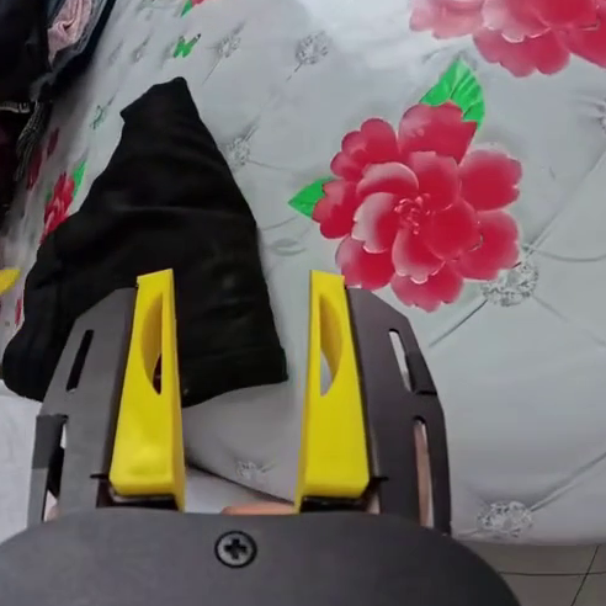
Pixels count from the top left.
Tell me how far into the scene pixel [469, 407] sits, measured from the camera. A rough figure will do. About 19 centimetres.
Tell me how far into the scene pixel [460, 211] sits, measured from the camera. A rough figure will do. About 20 centimetres.
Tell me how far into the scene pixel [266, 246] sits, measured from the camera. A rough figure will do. About 27 centimetres.
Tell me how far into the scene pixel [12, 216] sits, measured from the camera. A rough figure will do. About 84 centimetres.
